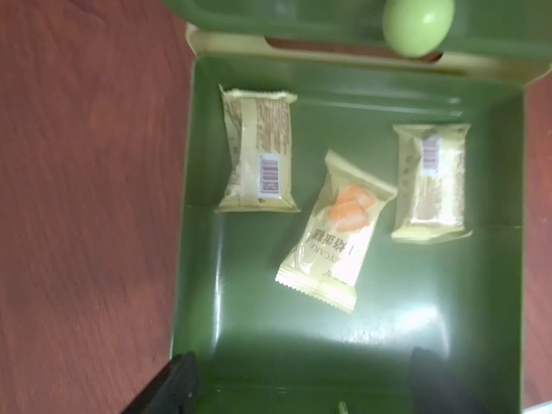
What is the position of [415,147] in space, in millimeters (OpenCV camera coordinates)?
(100, -40, 205)

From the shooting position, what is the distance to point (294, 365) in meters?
0.222

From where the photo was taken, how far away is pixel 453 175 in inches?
7.86

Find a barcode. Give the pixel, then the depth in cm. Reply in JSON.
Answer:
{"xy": [268, 176], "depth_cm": 20.2}

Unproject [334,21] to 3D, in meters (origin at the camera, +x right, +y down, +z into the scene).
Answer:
(0.025, -0.073, 0.121)

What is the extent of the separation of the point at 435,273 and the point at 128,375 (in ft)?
0.745

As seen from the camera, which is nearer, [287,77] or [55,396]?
[287,77]

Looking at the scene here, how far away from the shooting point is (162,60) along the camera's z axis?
0.743 ft

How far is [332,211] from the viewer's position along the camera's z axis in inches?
8.08

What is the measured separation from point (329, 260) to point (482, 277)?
11.3 cm

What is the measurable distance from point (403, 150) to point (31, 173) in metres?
0.267

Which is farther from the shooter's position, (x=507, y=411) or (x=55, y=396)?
(x=55, y=396)

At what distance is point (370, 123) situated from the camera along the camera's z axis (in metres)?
0.215

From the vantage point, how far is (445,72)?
0.588 ft

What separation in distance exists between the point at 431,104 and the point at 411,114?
15 millimetres

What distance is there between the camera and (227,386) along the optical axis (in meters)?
0.222

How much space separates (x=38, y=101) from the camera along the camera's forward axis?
233 millimetres

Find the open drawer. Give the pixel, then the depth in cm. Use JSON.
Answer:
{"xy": [420, 314], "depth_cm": 21.6}

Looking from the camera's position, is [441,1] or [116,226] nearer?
[441,1]
